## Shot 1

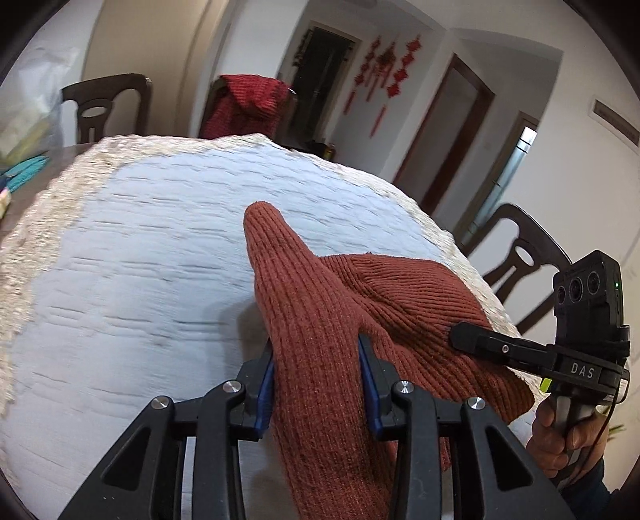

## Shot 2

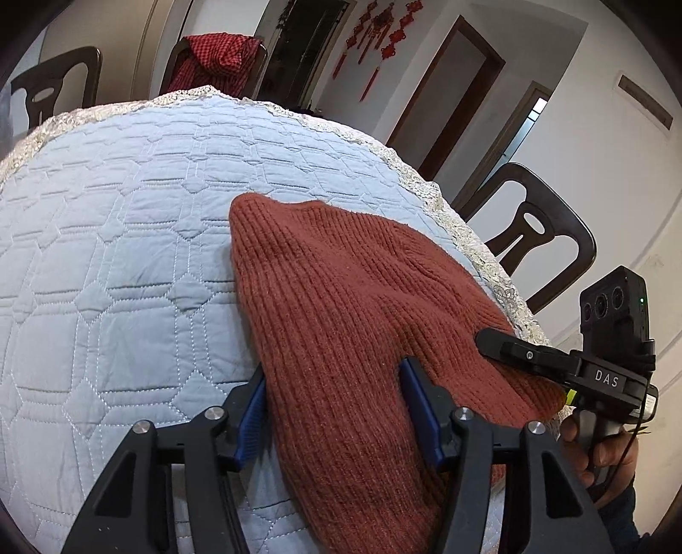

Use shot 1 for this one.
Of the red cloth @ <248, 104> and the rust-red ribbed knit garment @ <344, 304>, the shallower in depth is the rust-red ribbed knit garment.
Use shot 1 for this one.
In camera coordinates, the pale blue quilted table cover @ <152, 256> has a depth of 19.6 centimeters.
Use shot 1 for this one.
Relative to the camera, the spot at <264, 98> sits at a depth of 76.9 centimeters.
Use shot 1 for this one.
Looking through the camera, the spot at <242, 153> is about 44.1 centimeters away.
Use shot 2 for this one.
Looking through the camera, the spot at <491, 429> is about 6.4 centimeters away.
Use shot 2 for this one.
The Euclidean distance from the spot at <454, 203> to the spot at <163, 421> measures 313.7 centimeters.
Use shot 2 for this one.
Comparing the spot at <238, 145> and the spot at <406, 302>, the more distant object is the spot at <238, 145>.
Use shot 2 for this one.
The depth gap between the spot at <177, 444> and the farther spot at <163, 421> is 2.4 centimeters.
